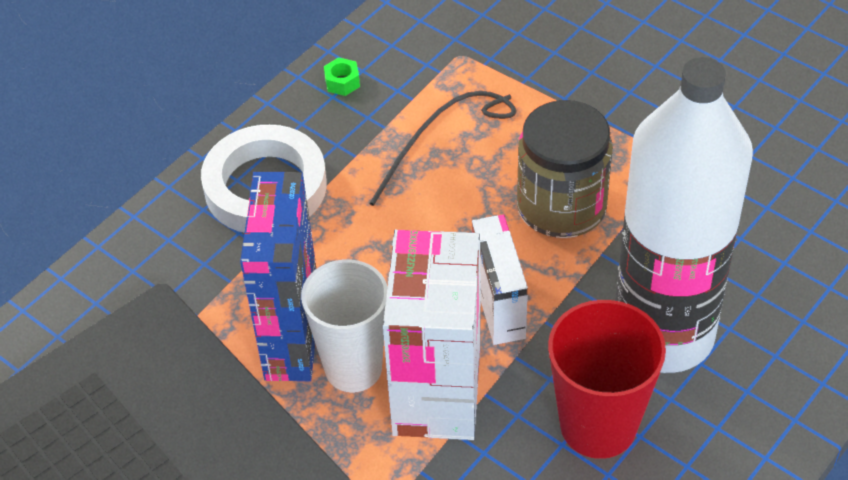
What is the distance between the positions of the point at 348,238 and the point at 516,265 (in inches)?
7.41

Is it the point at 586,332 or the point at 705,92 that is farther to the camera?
the point at 586,332

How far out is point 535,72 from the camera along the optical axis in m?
1.512

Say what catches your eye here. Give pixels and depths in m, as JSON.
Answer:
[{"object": "bottle", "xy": [684, 213], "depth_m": 1.124}, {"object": "jar", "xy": [564, 168], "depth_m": 1.303}]

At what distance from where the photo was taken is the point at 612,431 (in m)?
1.194

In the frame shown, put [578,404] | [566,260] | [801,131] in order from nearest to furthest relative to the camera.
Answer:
[578,404] < [566,260] < [801,131]

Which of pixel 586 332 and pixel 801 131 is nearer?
pixel 586 332

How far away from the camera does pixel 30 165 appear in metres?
2.534

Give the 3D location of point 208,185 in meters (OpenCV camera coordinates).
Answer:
(-0.197, -0.050, 1.399)

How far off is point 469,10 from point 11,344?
1.881 feet

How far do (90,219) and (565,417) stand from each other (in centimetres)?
141.8

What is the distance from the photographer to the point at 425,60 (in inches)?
60.12

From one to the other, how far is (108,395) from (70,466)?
0.232 feet

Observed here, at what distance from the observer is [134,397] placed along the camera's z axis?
4.177ft

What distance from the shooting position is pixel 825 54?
151.5cm

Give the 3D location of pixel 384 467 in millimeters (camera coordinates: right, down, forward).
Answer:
(-32, 184, 1237)

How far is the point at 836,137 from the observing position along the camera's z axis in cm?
144.6

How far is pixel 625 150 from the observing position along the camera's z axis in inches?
56.79
